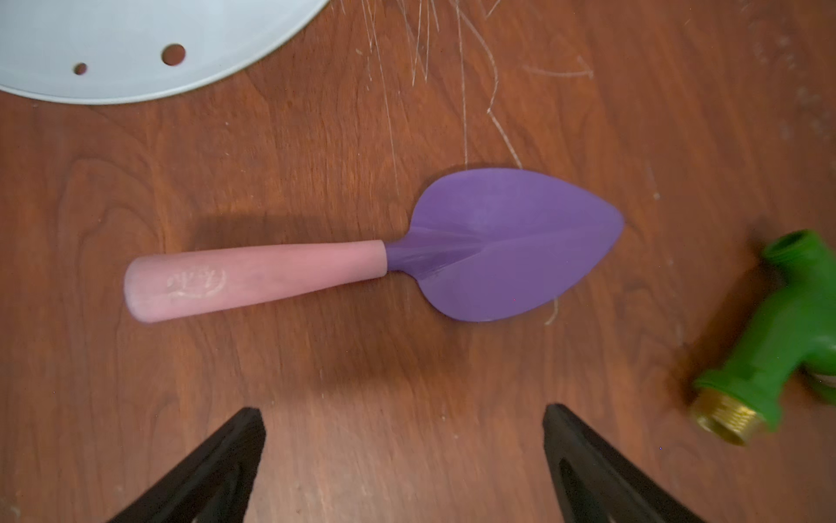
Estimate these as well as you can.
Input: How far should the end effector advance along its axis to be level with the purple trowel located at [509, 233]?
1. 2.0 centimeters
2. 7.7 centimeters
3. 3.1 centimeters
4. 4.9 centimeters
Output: 2
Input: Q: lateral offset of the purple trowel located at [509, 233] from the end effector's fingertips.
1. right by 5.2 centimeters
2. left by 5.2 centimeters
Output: 1
